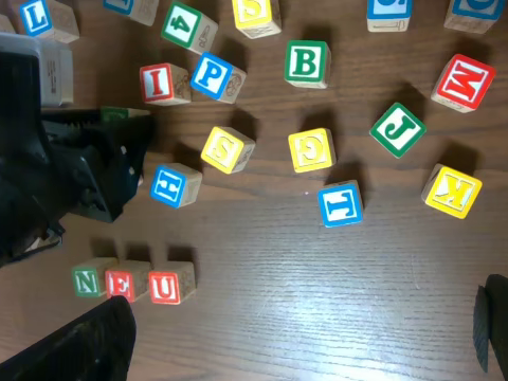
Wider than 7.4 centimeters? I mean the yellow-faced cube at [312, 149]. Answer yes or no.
no
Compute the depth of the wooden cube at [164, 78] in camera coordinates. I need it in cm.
That's 29 centimeters.
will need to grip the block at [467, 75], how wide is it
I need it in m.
I'd estimate 0.03 meters.
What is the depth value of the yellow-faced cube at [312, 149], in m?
I'd say 0.26 meters.
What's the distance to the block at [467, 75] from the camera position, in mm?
The block at [467, 75] sits about 232 millimeters away.
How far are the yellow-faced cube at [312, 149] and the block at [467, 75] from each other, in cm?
Roughly 12 centimeters in a straight line.
